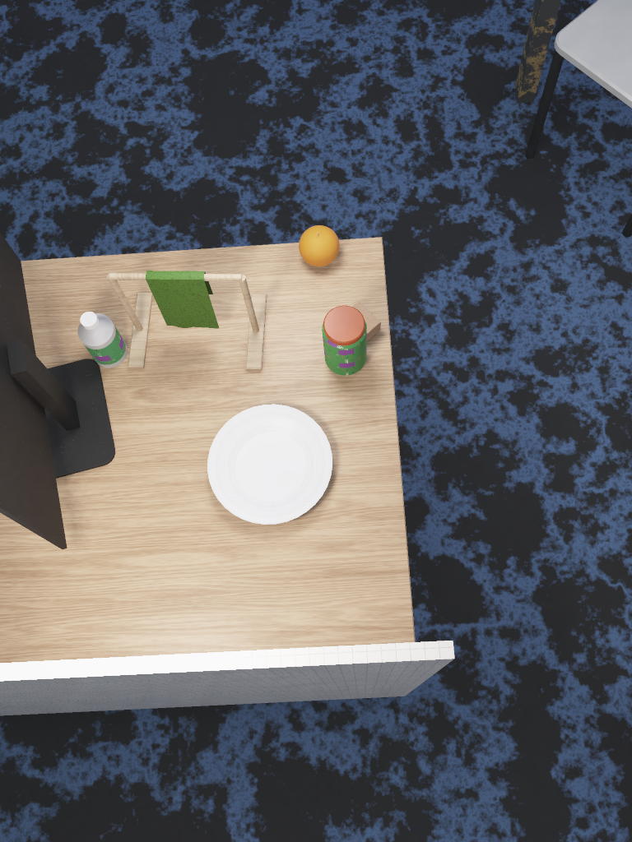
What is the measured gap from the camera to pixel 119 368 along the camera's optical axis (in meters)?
1.634

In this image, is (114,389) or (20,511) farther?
(114,389)

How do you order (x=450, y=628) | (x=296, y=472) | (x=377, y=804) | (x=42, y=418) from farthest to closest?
(x=450, y=628) → (x=377, y=804) → (x=296, y=472) → (x=42, y=418)

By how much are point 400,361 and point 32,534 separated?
118.6 cm

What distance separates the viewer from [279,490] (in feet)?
5.023

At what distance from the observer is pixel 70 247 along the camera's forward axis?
8.386ft

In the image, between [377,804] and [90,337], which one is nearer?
[90,337]

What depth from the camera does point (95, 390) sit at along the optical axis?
5.281 ft

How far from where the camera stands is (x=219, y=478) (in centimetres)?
153.1

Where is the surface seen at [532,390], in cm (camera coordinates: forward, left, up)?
(232.6, -59.3, 8.4)

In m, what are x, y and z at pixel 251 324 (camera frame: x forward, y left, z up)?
(1.600, 0.121, 0.182)

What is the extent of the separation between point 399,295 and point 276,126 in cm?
70.8

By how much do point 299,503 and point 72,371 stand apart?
20.10 inches

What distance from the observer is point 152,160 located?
2.648m

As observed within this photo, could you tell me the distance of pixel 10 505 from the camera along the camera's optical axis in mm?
1175

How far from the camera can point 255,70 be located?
9.015ft

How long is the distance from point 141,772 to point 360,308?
1.248 metres
